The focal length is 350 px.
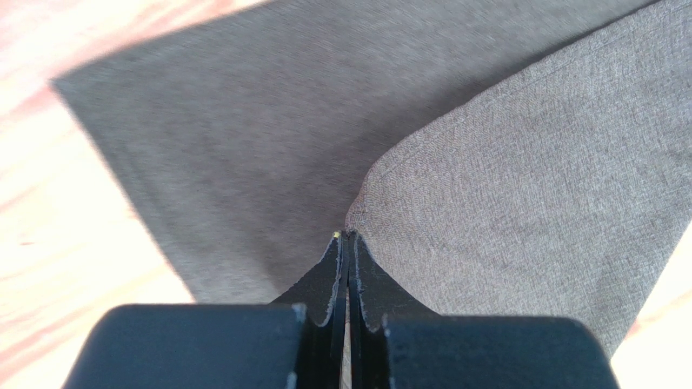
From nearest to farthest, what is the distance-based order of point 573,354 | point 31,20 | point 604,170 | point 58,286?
point 573,354 < point 31,20 < point 58,286 < point 604,170

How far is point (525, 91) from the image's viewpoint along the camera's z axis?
21.2cm

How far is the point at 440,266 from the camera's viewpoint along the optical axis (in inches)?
8.90

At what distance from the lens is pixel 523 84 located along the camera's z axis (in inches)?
8.32

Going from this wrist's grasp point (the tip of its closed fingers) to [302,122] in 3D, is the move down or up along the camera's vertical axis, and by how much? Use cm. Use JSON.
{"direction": "up", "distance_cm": 6.2}

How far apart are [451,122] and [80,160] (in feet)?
0.684

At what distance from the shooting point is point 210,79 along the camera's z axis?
0.187 meters

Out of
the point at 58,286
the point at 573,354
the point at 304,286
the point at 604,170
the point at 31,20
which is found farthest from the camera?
the point at 604,170

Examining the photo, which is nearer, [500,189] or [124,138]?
[124,138]

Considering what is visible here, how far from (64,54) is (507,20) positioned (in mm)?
239

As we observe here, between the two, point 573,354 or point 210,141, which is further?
point 210,141

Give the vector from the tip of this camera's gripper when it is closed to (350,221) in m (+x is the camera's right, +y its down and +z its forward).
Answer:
(0.000, -0.005, 0.064)

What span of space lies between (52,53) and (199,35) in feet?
0.236

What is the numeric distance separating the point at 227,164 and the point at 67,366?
158 mm

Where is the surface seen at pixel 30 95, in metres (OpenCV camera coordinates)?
(-0.163, -0.052, 0.176)

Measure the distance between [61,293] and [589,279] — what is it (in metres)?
0.333

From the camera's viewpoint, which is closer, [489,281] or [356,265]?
[356,265]

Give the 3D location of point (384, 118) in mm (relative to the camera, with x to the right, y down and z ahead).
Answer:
(19, -47, 205)

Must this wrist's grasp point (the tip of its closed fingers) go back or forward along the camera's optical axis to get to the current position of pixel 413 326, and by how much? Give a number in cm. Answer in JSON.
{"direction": "back", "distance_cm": 11.7}

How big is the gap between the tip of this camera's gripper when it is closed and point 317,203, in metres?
0.066

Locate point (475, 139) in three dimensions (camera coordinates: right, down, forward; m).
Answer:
(0.076, -0.036, 0.215)

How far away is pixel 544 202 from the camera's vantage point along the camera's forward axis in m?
0.227

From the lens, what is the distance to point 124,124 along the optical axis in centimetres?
18.5

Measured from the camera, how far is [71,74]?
177mm

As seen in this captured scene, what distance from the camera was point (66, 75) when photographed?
17.7 cm

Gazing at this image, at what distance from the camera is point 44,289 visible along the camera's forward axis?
19.8 cm

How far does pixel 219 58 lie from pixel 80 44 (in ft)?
0.219
